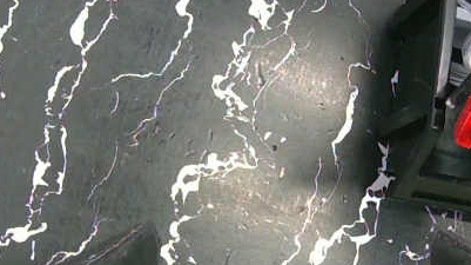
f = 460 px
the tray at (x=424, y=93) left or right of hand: right
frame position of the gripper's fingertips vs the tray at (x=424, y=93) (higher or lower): lower
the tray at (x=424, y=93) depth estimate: 31.3 centimetres
